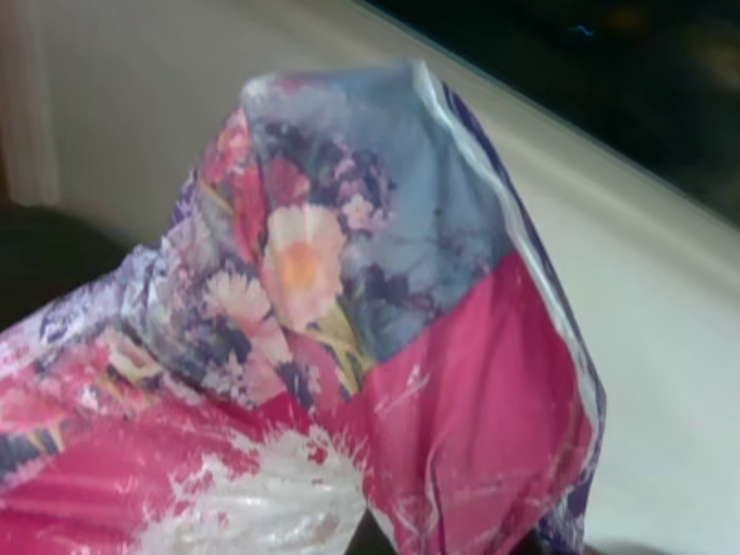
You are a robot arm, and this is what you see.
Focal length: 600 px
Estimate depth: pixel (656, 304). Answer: Roughly 444 mm
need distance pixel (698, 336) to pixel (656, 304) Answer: Roughly 43 mm
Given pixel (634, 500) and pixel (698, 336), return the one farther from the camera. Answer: Pixel (634, 500)
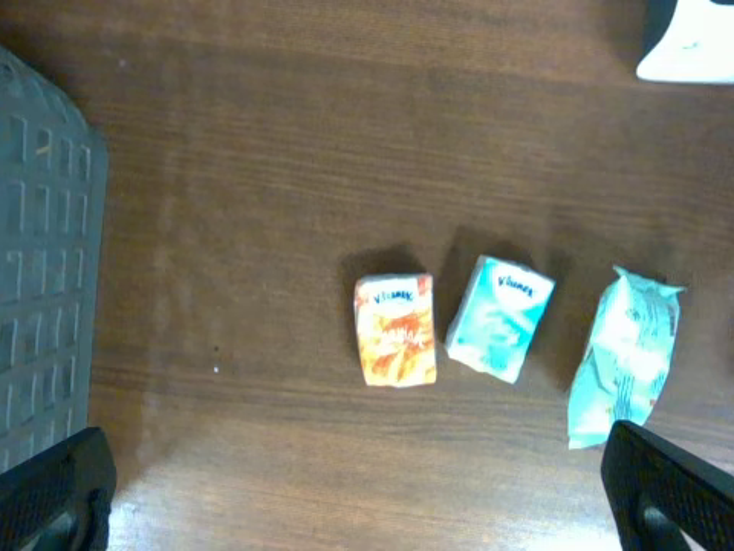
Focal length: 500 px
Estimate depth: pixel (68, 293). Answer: Roughly 326 mm
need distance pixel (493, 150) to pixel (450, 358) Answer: Roughly 157 mm
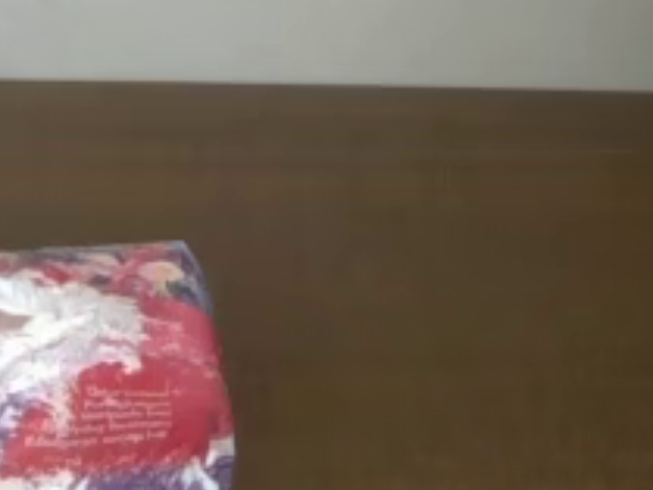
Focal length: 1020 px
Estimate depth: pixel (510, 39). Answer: Roughly 629 mm
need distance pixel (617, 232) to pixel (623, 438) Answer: Roughly 153 mm
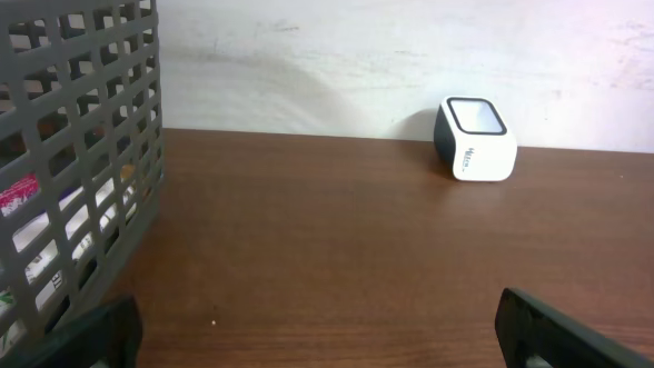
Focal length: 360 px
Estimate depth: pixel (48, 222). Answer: Roughly 208 mm
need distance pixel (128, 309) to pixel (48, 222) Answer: Roughly 163 mm
